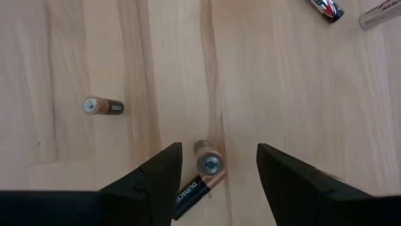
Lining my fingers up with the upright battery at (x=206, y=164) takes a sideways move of 0.8 cm to the left.
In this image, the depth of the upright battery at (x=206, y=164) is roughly 10.0 cm.
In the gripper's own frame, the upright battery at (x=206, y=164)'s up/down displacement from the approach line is 0.3 cm down.
